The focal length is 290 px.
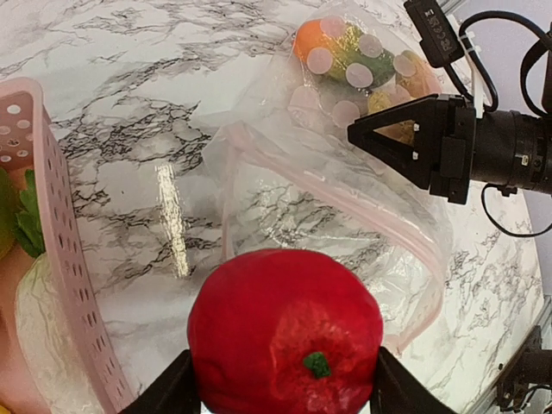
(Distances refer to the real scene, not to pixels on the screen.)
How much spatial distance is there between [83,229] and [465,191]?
0.862 feet

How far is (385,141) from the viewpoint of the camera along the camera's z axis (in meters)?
0.226

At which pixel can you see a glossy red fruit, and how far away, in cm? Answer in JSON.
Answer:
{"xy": [285, 331], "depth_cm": 7.3}

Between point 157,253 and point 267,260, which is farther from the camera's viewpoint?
point 157,253

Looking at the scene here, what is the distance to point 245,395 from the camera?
0.225 ft

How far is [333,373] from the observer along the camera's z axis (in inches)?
2.90

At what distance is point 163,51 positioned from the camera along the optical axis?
0.226 metres

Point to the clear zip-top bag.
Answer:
[345, 224]

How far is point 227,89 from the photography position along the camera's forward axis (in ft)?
0.796

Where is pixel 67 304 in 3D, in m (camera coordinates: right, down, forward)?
(-0.089, 0.038, 0.095)

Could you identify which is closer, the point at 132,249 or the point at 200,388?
the point at 200,388

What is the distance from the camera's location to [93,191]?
0.596 ft

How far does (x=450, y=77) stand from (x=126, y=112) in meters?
0.249

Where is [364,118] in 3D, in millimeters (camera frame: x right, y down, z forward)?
(67, -76, 221)

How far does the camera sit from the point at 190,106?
8.87 inches

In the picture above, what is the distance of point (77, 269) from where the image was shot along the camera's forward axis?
0.138 metres

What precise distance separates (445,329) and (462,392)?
10.6 centimetres

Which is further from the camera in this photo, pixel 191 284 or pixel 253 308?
pixel 191 284

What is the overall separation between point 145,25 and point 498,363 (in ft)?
2.073
